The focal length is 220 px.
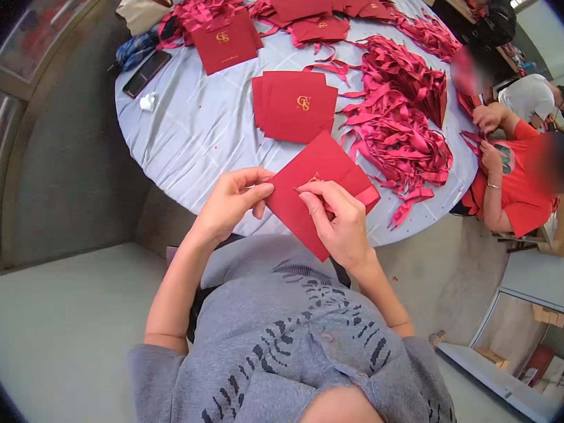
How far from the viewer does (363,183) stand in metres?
0.307

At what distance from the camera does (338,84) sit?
0.477 meters

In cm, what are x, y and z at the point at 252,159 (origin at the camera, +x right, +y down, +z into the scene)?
(-6.3, -11.0, 45.3)

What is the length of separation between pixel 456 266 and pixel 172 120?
6.402 feet

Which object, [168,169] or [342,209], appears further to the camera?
[168,169]

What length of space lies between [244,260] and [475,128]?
838 millimetres

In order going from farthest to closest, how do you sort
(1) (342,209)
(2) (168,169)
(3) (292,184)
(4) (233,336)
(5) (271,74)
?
(2) (168,169)
(5) (271,74)
(3) (292,184)
(1) (342,209)
(4) (233,336)

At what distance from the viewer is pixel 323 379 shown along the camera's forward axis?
0.133m

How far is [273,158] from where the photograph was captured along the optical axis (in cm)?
46.2

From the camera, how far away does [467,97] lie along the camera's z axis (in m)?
0.455

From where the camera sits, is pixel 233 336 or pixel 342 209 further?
pixel 342 209

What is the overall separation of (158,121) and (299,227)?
447 mm

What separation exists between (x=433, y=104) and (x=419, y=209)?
0.299m

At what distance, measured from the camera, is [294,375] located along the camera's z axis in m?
0.147

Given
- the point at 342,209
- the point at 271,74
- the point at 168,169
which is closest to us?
the point at 342,209

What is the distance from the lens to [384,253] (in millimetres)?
1414

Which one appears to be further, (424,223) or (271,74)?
(424,223)

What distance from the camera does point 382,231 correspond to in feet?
1.571

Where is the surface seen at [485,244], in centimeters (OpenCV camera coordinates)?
(189.7, 30.2, 133.4)

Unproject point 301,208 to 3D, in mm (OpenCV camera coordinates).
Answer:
(27, -4, 293)

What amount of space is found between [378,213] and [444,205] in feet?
0.775

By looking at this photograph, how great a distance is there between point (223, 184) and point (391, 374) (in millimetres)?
276

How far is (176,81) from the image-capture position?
1.476 feet
